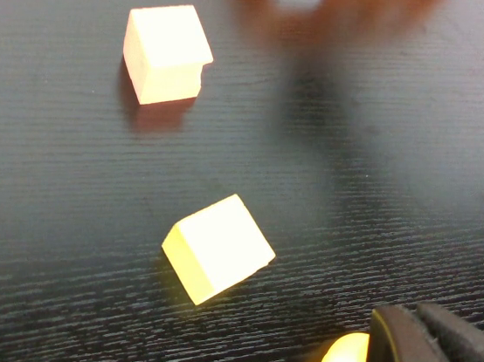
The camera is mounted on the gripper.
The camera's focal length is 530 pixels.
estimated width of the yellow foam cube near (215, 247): 48 millimetres
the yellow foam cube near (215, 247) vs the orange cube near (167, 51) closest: the yellow foam cube
